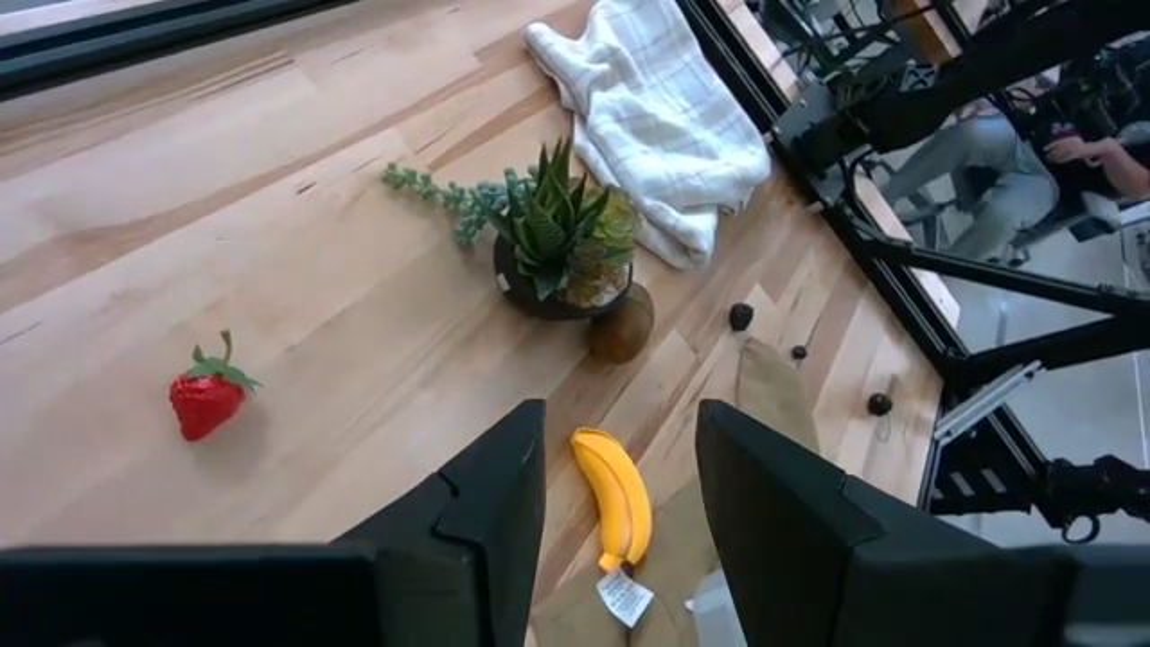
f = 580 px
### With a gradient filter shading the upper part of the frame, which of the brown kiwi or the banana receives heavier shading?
the brown kiwi

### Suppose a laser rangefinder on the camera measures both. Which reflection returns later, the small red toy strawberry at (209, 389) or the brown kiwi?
the brown kiwi

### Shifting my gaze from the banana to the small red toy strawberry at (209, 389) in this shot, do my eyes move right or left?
left

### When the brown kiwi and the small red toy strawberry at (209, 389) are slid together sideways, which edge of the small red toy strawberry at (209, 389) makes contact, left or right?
right

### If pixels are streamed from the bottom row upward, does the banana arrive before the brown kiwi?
yes

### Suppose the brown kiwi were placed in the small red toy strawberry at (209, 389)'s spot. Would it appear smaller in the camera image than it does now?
no

